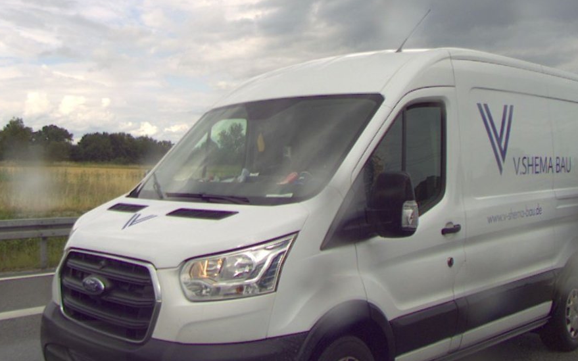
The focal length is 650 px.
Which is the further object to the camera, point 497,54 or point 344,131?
point 344,131

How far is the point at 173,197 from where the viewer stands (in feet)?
14.5

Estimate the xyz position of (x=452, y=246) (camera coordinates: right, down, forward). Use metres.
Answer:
(1.03, 0.41, 4.37)

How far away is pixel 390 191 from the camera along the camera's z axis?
3.88m

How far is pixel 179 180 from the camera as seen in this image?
16.2 ft

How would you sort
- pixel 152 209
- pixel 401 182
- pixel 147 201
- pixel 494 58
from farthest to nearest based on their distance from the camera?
pixel 494 58, pixel 147 201, pixel 152 209, pixel 401 182

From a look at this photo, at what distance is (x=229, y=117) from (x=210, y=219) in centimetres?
175

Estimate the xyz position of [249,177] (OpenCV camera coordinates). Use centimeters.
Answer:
(-28, -2, 455)

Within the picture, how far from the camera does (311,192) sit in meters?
3.74

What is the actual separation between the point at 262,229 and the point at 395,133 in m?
1.07

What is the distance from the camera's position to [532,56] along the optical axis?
5.55 metres

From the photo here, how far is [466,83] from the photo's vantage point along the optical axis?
4.64 meters

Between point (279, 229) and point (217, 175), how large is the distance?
1527 millimetres

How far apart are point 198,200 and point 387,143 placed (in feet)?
3.99

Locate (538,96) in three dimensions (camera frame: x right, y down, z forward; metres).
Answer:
(1.94, -0.65, 5.49)

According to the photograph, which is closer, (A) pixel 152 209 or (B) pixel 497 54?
(A) pixel 152 209

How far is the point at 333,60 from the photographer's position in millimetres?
5168

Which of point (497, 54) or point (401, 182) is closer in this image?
point (401, 182)

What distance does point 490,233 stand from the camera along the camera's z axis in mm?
4760

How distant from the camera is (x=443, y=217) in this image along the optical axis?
4.34 m

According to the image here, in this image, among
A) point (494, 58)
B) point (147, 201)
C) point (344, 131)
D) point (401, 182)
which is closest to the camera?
point (401, 182)

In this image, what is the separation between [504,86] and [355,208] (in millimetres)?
1948

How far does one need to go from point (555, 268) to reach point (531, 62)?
1.59m
